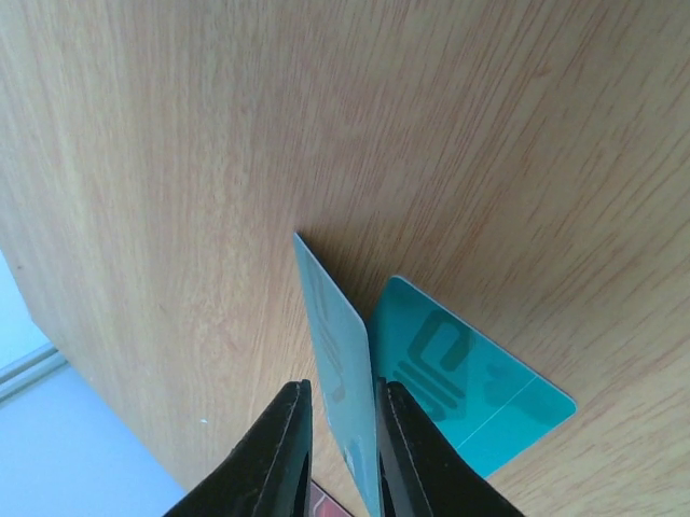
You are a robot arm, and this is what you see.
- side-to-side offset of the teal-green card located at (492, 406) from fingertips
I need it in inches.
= right: 1.5
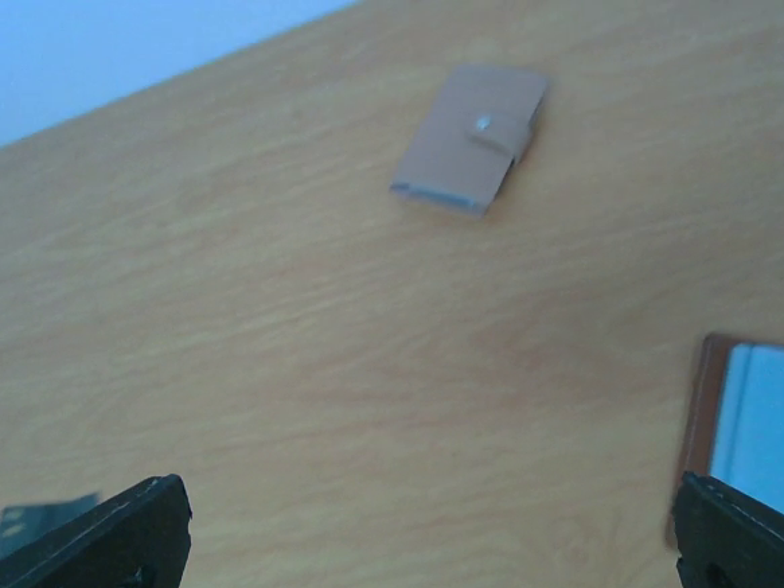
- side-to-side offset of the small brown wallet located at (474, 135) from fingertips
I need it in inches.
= right: 1.1
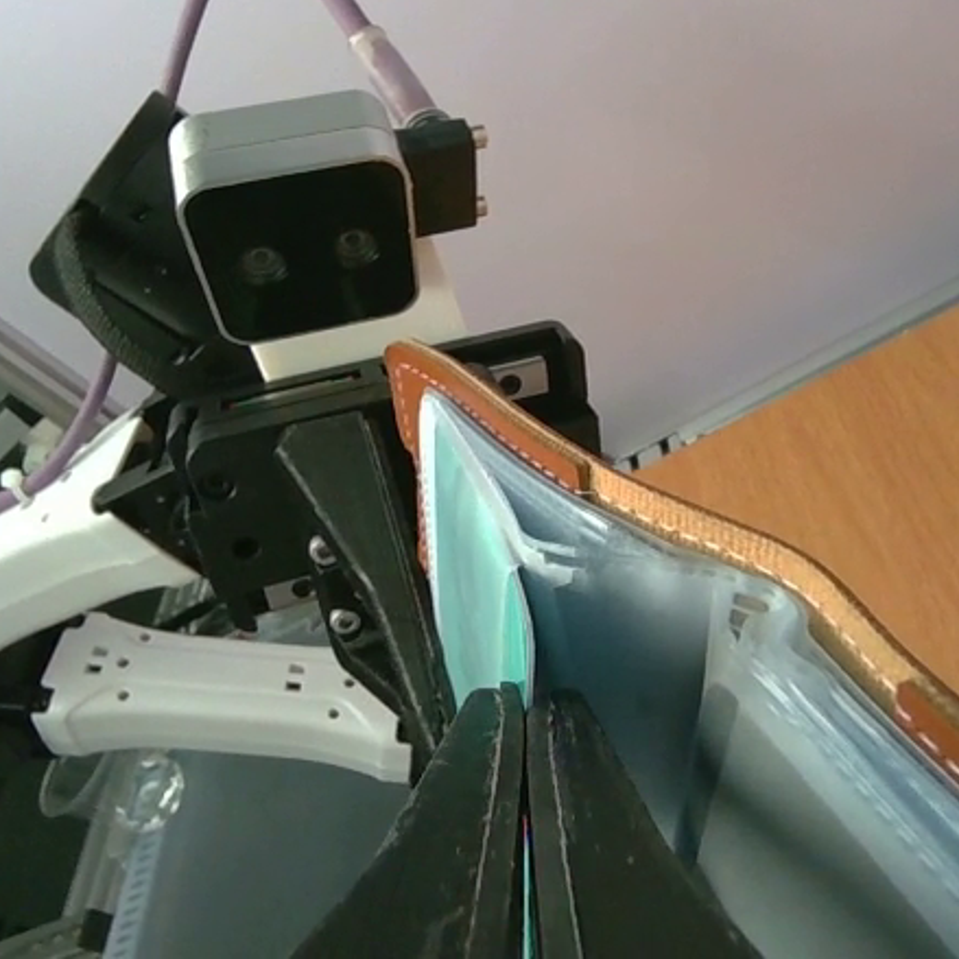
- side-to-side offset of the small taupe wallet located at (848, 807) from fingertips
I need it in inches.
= right: 1.1
